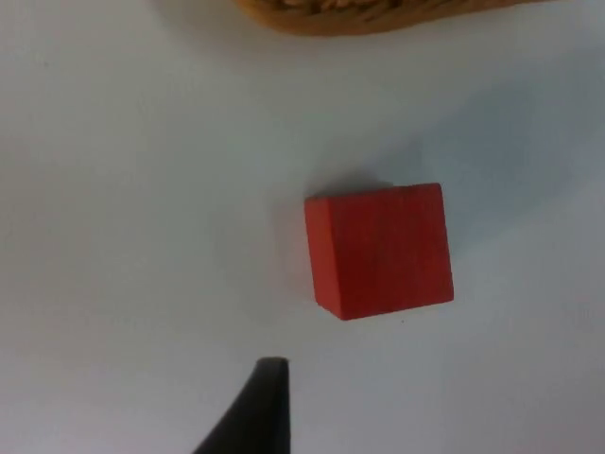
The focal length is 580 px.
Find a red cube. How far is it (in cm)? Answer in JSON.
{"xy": [380, 250], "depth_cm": 23.1}
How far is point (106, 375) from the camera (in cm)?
25.7
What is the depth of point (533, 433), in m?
0.298
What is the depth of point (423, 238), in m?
0.234
